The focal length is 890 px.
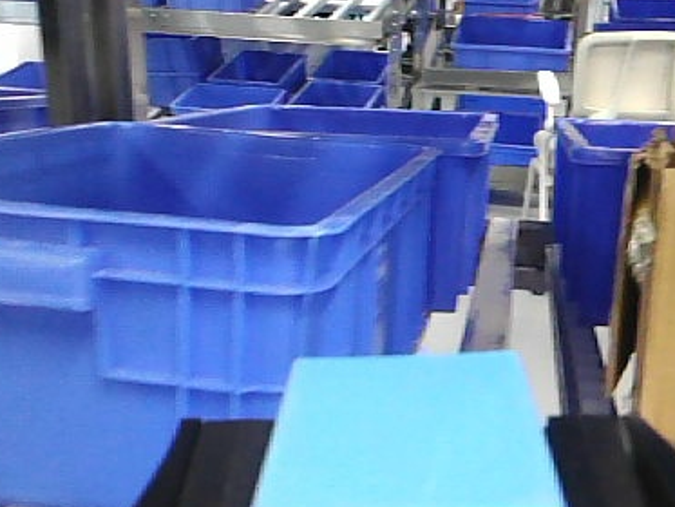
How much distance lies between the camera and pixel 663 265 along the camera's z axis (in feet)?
1.556

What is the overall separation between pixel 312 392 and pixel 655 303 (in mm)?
411

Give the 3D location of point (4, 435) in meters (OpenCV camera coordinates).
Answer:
(-0.165, 0.091, 0.466)

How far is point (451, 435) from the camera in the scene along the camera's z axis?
0.315 feet

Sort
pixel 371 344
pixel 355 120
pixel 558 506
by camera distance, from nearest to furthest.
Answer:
pixel 558 506, pixel 371 344, pixel 355 120

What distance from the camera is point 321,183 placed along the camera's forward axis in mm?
794

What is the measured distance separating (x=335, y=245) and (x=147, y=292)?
8.9cm

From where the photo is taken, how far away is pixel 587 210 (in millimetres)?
799

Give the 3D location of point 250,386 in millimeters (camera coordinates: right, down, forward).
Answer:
(-40, 61, 416)

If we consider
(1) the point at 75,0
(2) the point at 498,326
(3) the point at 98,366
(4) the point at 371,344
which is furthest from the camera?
(1) the point at 75,0

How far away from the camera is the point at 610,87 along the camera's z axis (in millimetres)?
2260

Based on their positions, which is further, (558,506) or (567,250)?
(567,250)

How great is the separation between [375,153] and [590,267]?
227 millimetres

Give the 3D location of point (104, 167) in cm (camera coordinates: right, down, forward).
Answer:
(-20.7, -7.7, 81.9)

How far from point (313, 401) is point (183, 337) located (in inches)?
12.59

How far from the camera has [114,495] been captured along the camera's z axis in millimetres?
459

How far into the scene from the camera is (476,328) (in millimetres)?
776

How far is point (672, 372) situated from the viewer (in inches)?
18.96

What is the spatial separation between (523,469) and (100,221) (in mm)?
345

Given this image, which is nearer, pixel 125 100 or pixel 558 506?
pixel 558 506

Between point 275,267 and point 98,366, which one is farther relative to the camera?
point 98,366

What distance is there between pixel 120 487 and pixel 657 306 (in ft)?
0.969

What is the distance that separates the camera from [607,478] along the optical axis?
9.5 centimetres
